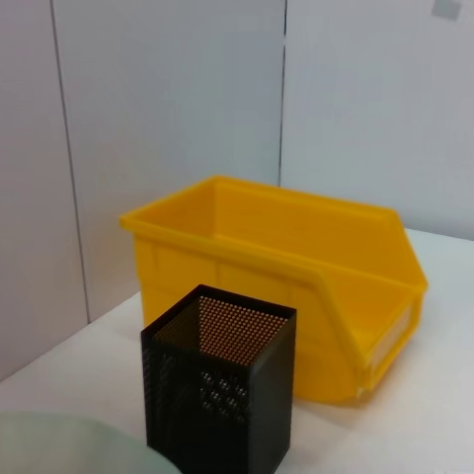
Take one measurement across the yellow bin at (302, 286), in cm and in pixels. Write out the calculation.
True size ≈ 23.4 cm
Edge pixels: (136, 263), (419, 318)
Size in pixels = √((419 − 136)² + (318 − 263)²) = 288 px
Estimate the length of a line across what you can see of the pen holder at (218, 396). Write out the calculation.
True size ≈ 9.4 cm
Edge pixels: (143, 379), (292, 379)
Size in pixels = 292 − 143 = 149 px
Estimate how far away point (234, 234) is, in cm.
58.3
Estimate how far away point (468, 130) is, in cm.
71.0
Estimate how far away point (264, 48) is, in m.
0.727
